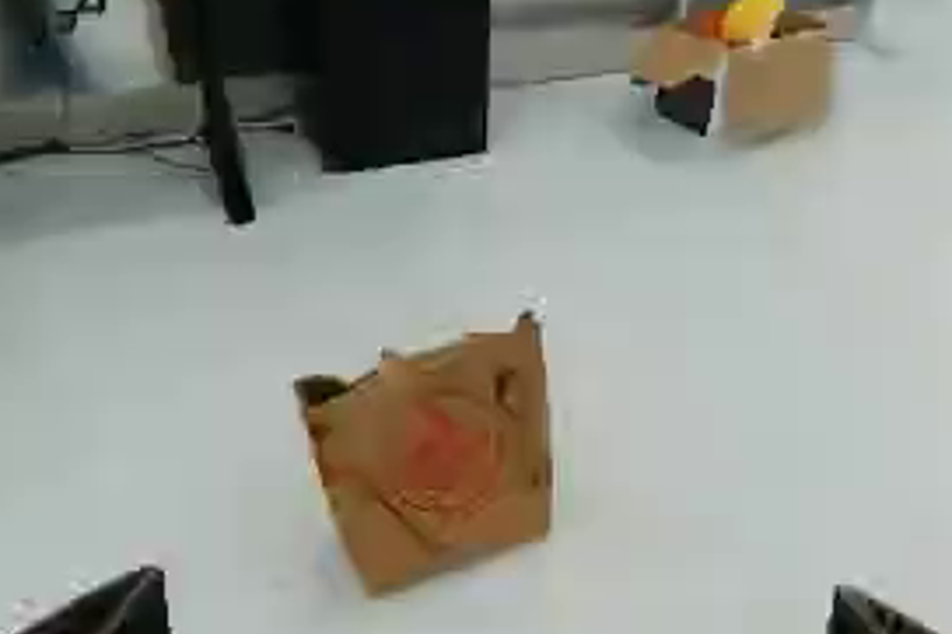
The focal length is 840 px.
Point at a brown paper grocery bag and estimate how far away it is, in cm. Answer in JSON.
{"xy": [432, 453], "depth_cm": 109.7}
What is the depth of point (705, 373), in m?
1.52
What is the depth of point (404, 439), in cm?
107.3
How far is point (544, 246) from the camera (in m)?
1.86
